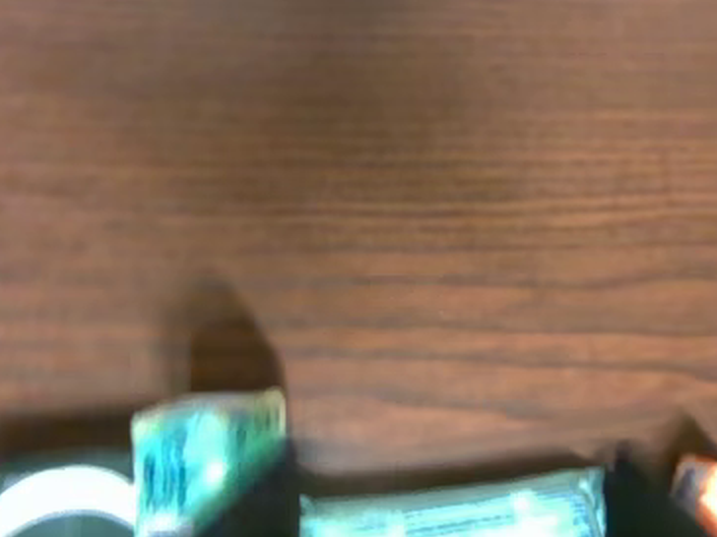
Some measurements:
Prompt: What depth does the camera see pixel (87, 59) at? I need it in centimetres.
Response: ~24.2 centimetres

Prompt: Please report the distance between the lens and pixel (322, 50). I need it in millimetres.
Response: ~253 millimetres

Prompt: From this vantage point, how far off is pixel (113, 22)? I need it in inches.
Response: ~9.6 inches

